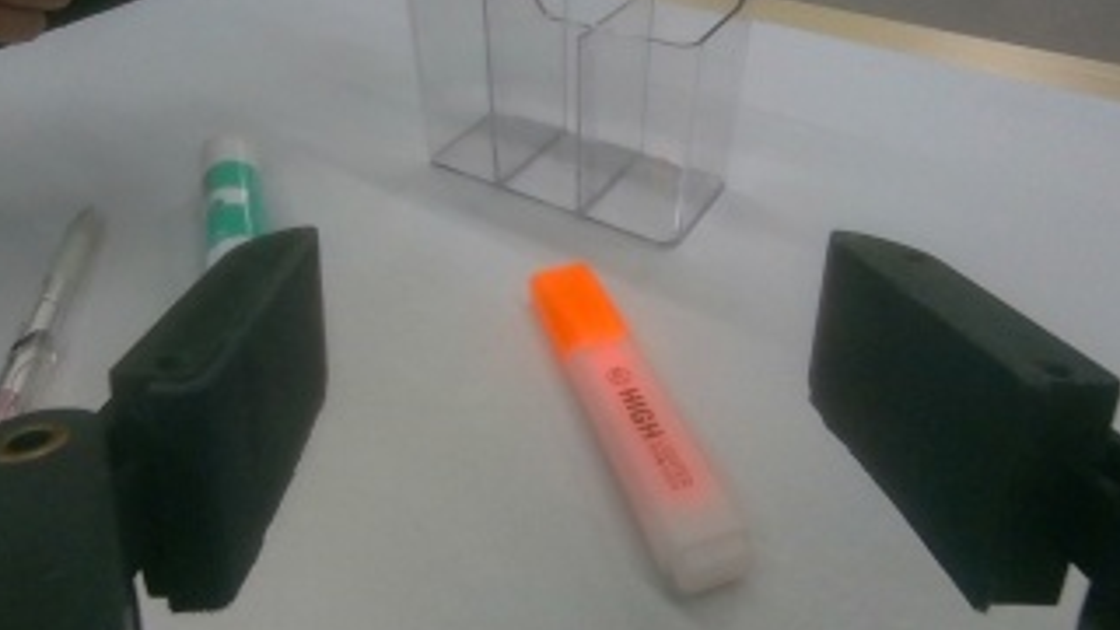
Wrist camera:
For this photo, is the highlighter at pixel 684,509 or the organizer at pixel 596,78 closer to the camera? the highlighter
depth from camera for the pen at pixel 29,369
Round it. ~0.26 m
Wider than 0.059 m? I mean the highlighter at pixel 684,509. no
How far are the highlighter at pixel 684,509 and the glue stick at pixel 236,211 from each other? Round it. ~0.20 m
